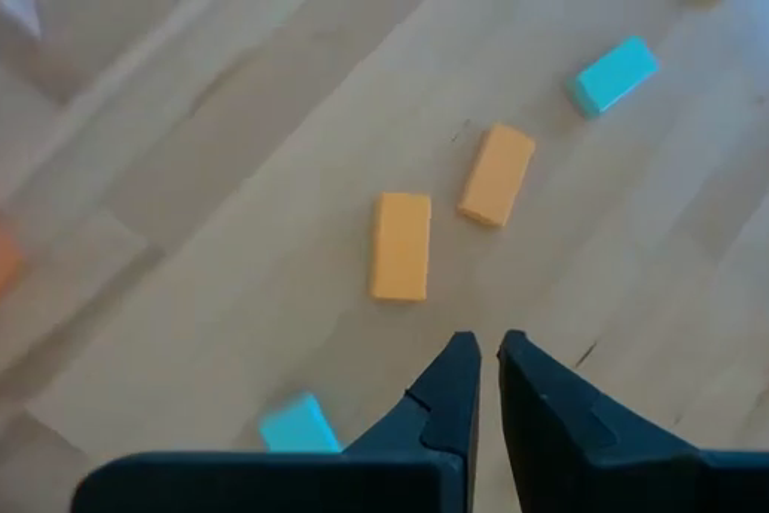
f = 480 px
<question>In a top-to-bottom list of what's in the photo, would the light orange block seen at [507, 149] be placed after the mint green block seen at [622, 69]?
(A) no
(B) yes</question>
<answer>B</answer>
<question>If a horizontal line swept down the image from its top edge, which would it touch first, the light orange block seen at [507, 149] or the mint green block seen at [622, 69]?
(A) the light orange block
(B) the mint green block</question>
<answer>B</answer>
